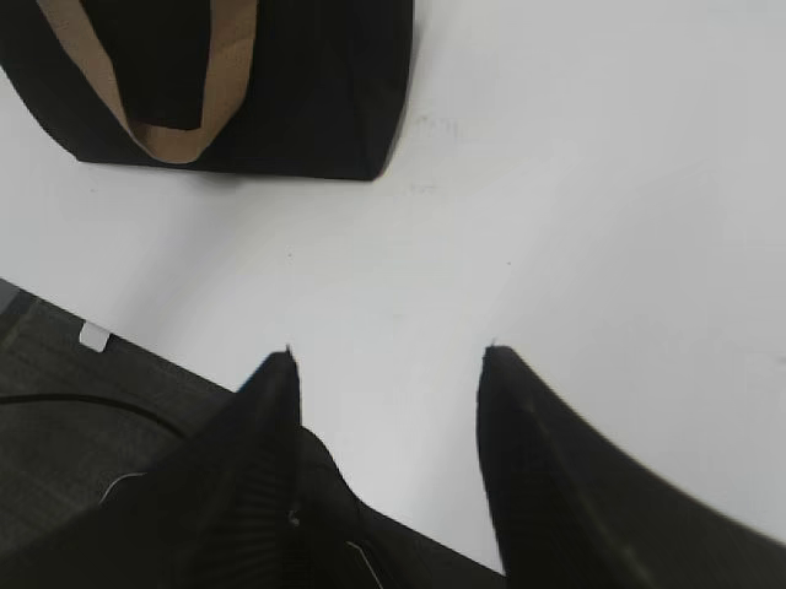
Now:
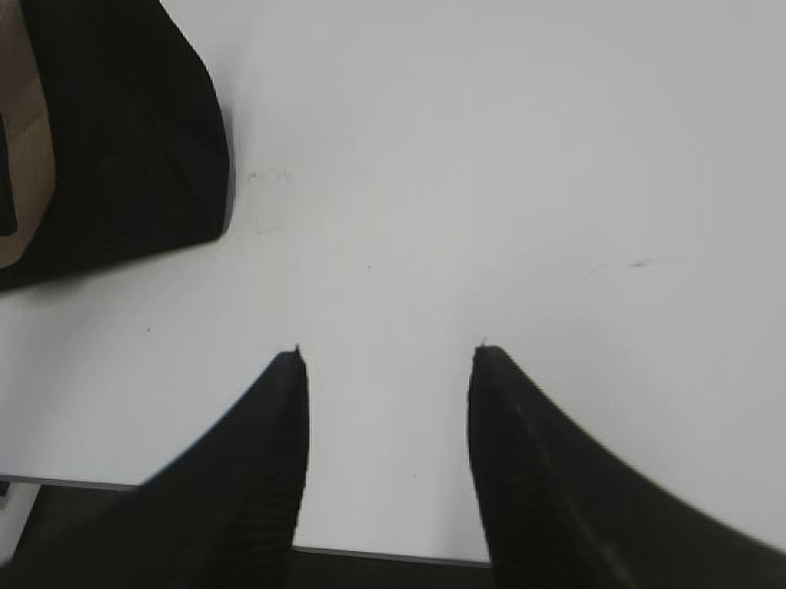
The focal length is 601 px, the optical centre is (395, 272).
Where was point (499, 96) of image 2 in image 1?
[709, 110]
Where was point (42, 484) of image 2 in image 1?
[178, 366]
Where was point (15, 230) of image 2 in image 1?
[198, 127]
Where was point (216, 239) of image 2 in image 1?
[371, 181]
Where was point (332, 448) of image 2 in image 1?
[427, 433]
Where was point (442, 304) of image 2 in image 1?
[569, 332]
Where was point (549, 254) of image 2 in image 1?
[696, 319]
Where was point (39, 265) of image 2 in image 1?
[209, 160]
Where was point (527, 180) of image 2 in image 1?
[704, 226]
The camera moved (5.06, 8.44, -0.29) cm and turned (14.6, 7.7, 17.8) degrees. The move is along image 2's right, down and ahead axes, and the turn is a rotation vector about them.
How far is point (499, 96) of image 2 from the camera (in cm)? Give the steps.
In image 1: (709, 110)
Lens distortion: small
Corrected for the turn = (709, 110) rotated by (-14.6, -7.7, -17.8) degrees = (566, 202)
Parallax in y = 202 - 96 = 106 px
Pixels from centre = 202 - 272 = -70 px
Depth = (focal length × move down - pixels from centre × move ahead) / parallax = (601 × 8.44 - (-70) × (-0.29)) / 106 = (5072.44 - 20.3) / 106 = 5052.14 / 106 = 47.7 cm
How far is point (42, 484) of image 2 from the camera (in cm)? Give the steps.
In image 1: (178, 366)
Lens distortion: small
Corrected for the turn = (178, 366) rotated by (-14.6, -7.7, -17.8) degrees = (129, 631)
Parallax in y = 631 - 484 = 147 px
Pixels from centre = 631 - 272 = 359 px
Depth = (focal length × move down - pixels from centre × move ahead) / parallax = (601 × 8.44 - 359 × (-0.29)) / 147 = (5072.44 - (-104.11)) / 147 = 5176.55 / 147 = 35.2 cm
